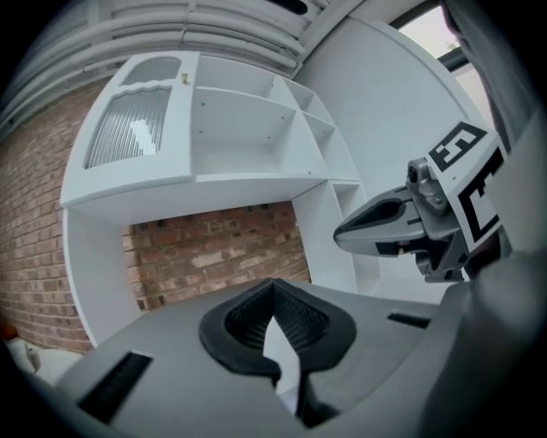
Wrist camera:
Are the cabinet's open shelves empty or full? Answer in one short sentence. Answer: The open shelves look empty.
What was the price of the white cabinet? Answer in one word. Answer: Unknown
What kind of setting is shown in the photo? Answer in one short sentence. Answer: It is an indoor room with a brick wall and pipes overhead.
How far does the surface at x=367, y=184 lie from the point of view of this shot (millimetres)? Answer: ~783 millimetres
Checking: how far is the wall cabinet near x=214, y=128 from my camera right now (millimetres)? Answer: ~432 millimetres
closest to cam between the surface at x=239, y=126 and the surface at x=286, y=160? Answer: the surface at x=239, y=126
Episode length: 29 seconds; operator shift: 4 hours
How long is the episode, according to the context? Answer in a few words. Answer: 29 seconds
